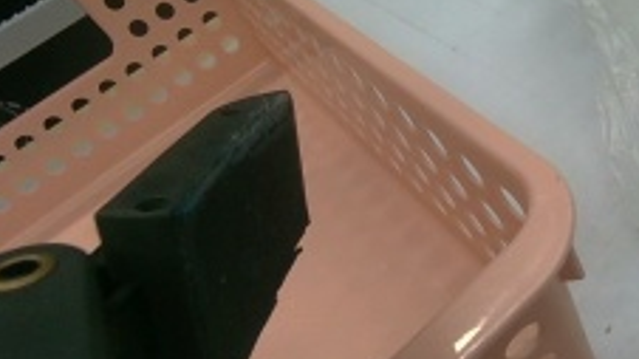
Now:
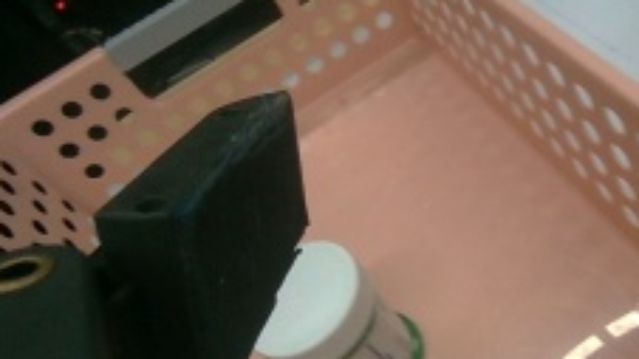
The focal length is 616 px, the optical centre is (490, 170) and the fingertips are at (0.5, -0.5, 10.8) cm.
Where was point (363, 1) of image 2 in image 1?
[202, 24]
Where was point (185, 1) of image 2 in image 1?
out of view
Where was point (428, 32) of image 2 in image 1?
[273, 51]
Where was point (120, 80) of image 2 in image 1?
out of view
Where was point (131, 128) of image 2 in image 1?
out of view
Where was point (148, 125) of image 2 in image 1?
out of view
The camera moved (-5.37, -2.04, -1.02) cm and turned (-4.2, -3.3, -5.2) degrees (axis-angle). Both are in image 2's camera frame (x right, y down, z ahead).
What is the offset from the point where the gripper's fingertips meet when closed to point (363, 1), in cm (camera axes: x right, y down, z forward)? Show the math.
In image 1: (202, 24)
Lens distortion: small
Corrected for the turn = (202, 24) rotated by (4.2, 3.3, 5.2) degrees = (255, -44)
Parallax in x = 255 − 363 = -108 px
Pixels from centre = 255 − 490 = -235 px
Depth = (focal length × move right − pixels from centre × move ahead) / parallax = (616 × (-5.37) − (-235) × (-1.02)) / (-108) = (-3307.92 − 239.7) / (-108) = -3547.62 / (-108) = 32.8 cm
Right of the camera = (x − centre x) × depth / focal length = (363 − 490) × 32.8 / 616 = -6.8 cm
Down from the camera = (y − centre y) × depth / focal length = (1 − 170) × 32.8 / 616 = -9.0 cm
Offset = (right, down, depth) − fingertips = (-6.8, -9.0, 32.8) − (0.5, -0.5, 10.8) = (-7.3, -8.5, 22.0) cm
Is that point where the fingertips would close? no
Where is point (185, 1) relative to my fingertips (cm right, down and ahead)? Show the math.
In image 1: out of view, so can't triangulate
Depth by eye ≈ 29.0 cm
Right of the camera = (x − centre x) × depth / focal length = (185 − 490) × 29.0 / 616 = -14.4 cm
Down from the camera = (y − centre y) × depth / focal length = (1 − 170) × 29.0 / 616 = -8.0 cm
Offset = (right, down, depth) − fingertips = (-14.4, -8.0, 29.0) − (0.5, -0.5, 10.8) = (-14.9, -7.5, 18.2) cm
Is that point where the fingertips would close? no
